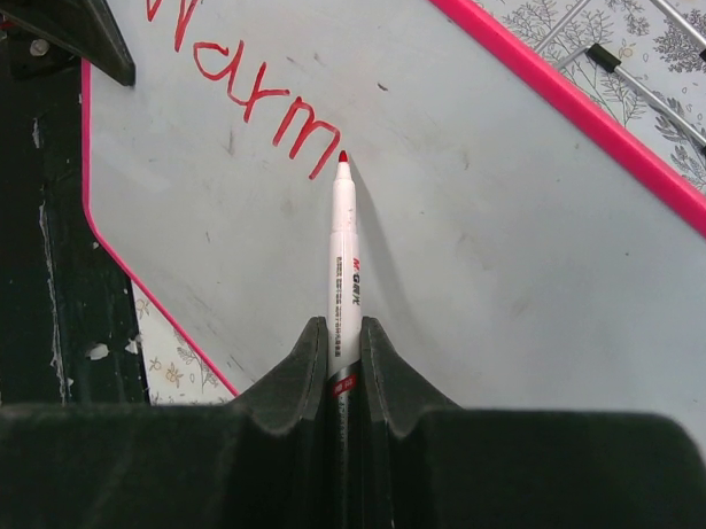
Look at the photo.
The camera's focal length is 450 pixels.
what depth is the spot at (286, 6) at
Estimated at 15.5 cm.
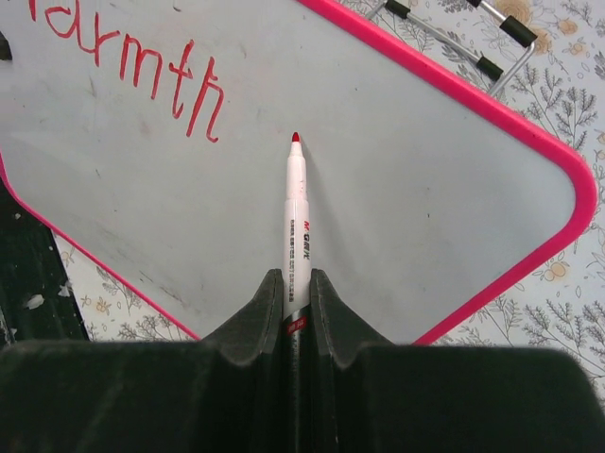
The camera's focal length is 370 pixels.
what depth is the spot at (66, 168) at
Estimated at 26.9 cm.
